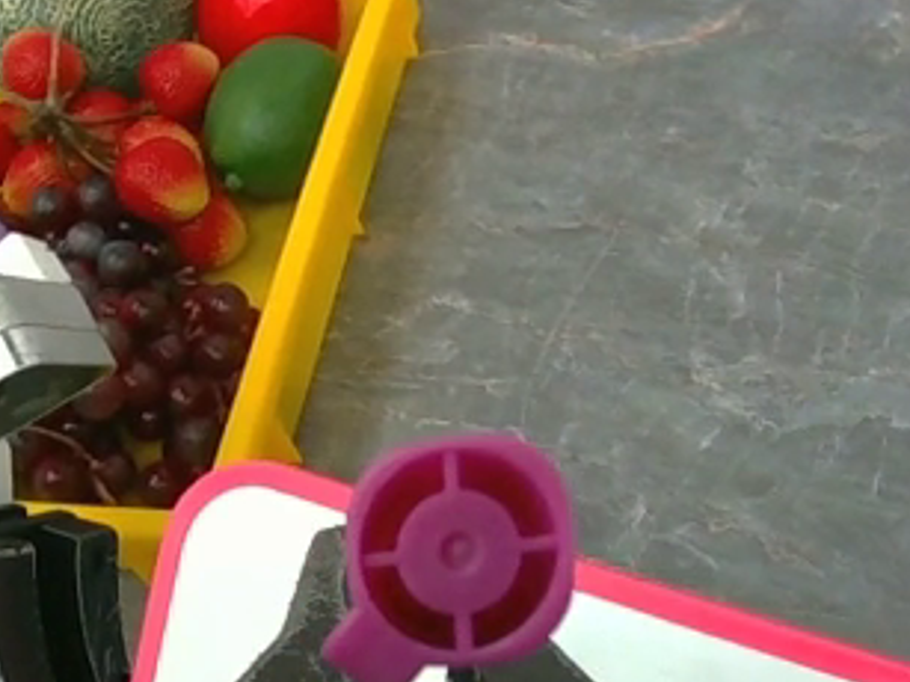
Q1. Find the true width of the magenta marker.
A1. 18 millimeters

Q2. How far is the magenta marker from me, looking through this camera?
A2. 89 millimeters

